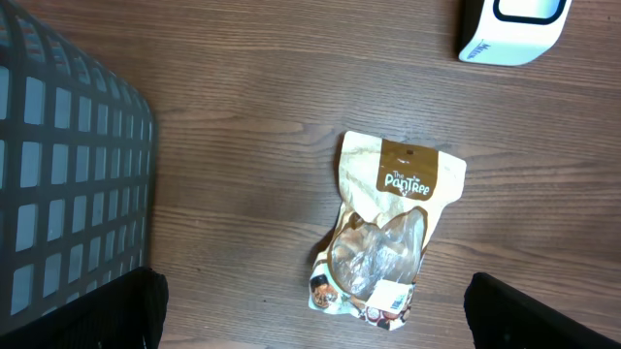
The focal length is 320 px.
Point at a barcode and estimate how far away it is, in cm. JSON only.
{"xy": [398, 301], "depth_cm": 37.3}
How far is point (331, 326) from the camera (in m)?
0.400
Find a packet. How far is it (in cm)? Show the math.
Pixel: (400, 178)
Opposite edges: (365, 320), (408, 144)
Size in the image = sqrt((408 - 365)**2 + (320 - 144)**2) = 181 px
True size ~ 21.2 cm
Distance from the camera = focal length * true size / size in the image = 320 * 21.2 / 181 = 37.5 cm
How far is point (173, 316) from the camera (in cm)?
39.7
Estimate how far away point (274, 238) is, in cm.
39.6
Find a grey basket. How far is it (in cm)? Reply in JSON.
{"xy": [79, 127], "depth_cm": 22.4}
